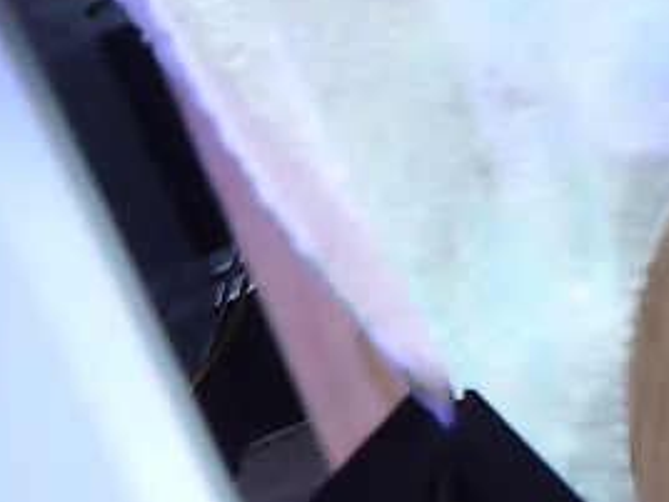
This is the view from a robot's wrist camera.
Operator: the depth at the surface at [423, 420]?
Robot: 120 millimetres
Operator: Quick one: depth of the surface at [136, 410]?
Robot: 301 millimetres
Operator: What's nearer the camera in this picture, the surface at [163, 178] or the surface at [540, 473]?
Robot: The surface at [540, 473]
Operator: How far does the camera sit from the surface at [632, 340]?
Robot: 288 millimetres
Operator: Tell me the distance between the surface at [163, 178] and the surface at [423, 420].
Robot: 187 millimetres
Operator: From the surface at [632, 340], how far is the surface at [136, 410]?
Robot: 130 millimetres
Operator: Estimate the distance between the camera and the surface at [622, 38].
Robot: 269 millimetres
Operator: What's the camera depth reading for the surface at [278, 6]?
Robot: 273 millimetres
